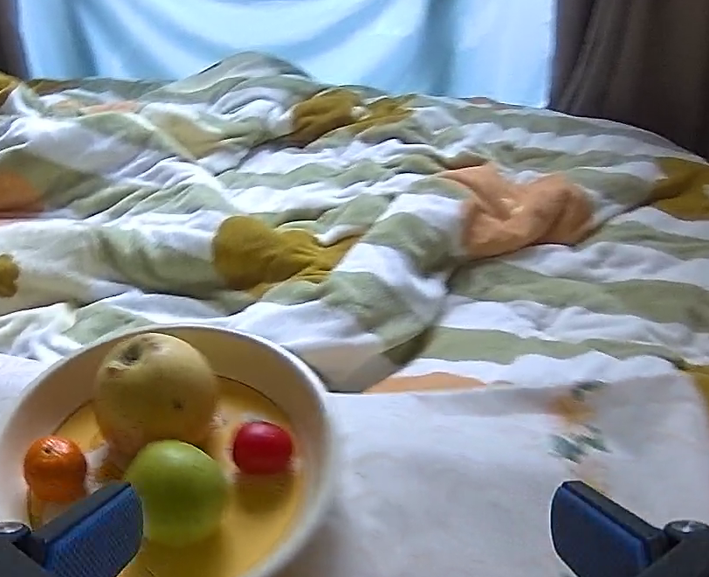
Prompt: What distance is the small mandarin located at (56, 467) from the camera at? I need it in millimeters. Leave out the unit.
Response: 310

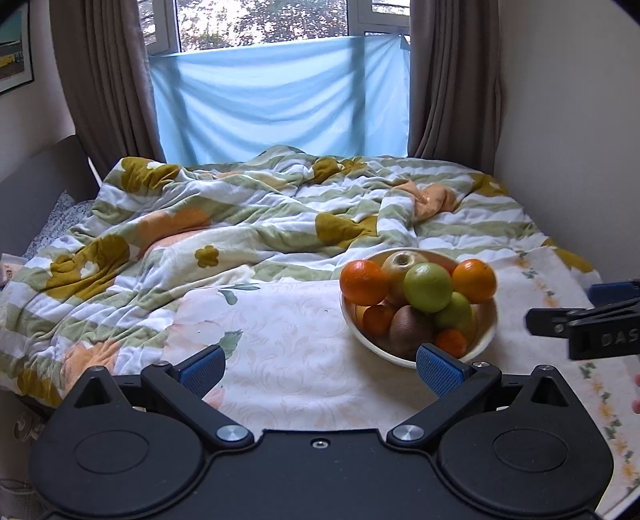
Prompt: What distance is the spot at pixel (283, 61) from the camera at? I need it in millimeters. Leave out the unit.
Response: 1136

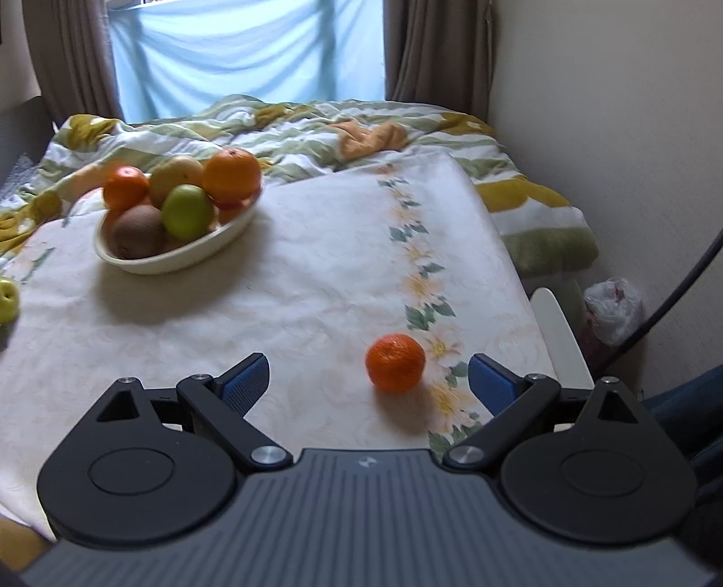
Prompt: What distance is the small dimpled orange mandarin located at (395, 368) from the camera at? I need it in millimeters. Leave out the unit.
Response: 185

